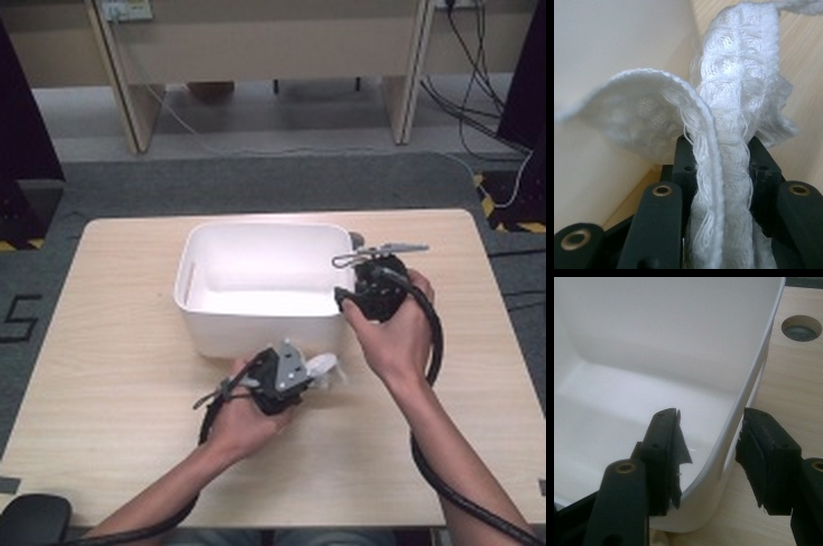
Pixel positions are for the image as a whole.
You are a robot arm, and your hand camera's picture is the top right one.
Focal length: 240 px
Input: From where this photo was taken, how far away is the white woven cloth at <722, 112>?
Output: 3.3 inches.
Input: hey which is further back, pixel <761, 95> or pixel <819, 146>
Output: Pixel <819, 146>.
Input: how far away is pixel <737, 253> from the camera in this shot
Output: 2.6 inches.
